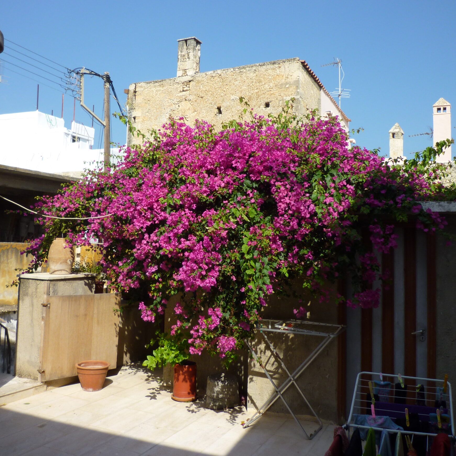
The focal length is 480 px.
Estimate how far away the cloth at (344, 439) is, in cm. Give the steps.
Edge pixels: (335, 426), (347, 448)
Real size: about 11.9 cm
Size in pixels = sqrt((347 - 335)^2 + (448 - 426)^2) = 25 px
Distance from the camera = focal length * real size / size in pixels = 480 * 11.9 / 25 = 228.5 cm
